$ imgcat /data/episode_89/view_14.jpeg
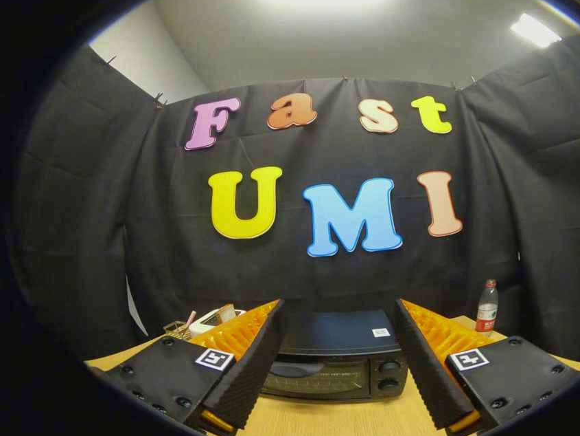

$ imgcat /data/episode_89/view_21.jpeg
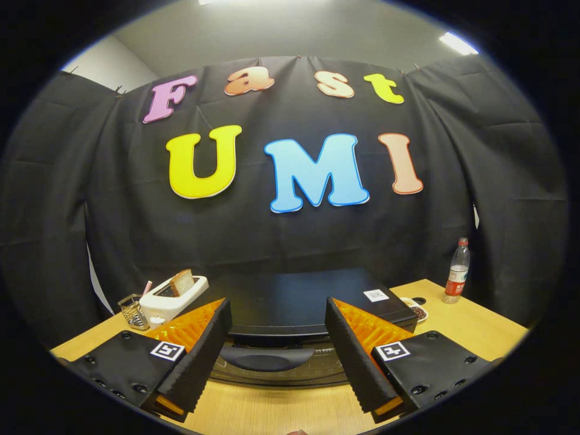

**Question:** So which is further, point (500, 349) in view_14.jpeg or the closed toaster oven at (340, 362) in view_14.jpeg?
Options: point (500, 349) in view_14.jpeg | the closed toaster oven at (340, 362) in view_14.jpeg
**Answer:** the closed toaster oven at (340, 362) in view_14.jpeg

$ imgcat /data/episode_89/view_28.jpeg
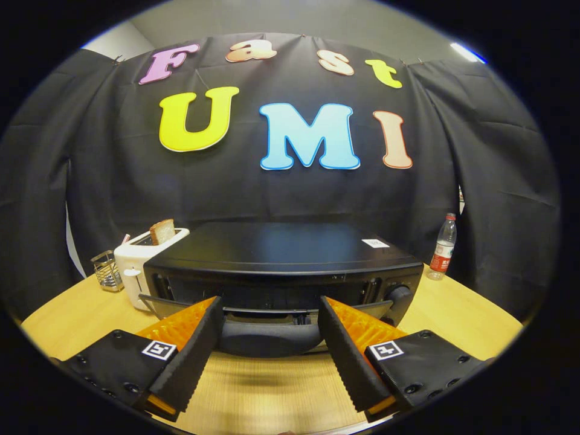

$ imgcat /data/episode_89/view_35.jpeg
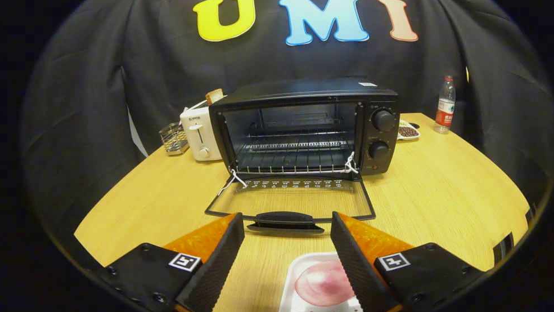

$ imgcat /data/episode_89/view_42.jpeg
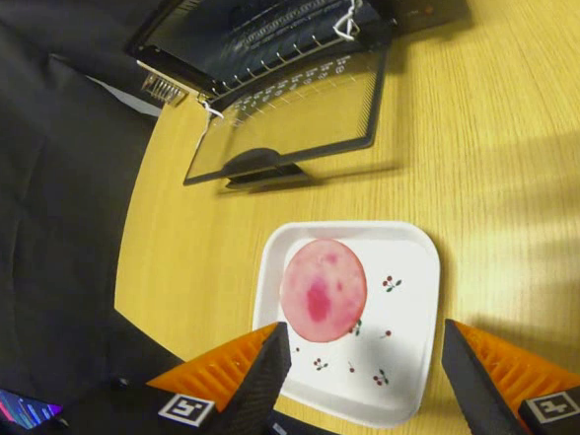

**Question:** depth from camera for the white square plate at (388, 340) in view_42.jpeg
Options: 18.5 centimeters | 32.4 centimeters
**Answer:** 18.5 centimeters

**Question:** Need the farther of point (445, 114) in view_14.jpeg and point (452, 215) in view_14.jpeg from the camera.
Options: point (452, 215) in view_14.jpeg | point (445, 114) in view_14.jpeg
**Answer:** point (445, 114) in view_14.jpeg

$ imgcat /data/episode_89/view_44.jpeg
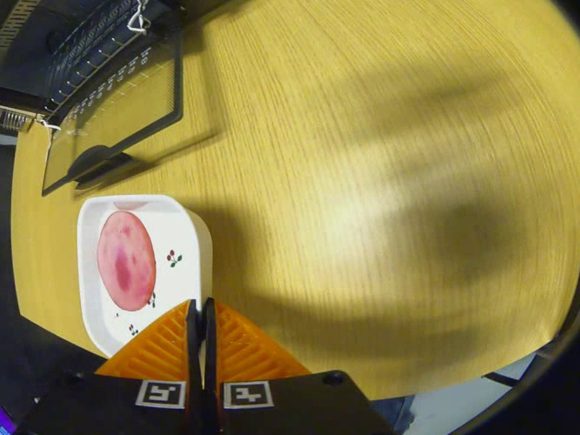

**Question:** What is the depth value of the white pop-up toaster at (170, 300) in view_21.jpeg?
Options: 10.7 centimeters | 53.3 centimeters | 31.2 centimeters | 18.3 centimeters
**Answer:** 31.2 centimeters

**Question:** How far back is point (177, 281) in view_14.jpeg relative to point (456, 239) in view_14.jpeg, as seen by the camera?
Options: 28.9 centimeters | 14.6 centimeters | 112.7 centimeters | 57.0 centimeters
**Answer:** 14.6 centimeters

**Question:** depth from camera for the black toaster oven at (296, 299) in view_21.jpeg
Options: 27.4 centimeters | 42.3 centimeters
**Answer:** 27.4 centimeters

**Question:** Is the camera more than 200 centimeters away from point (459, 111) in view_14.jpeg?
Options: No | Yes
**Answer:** No

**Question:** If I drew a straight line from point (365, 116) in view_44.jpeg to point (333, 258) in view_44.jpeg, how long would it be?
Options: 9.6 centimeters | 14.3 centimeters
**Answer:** 9.6 centimeters

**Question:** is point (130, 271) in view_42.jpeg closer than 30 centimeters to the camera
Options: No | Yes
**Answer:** No

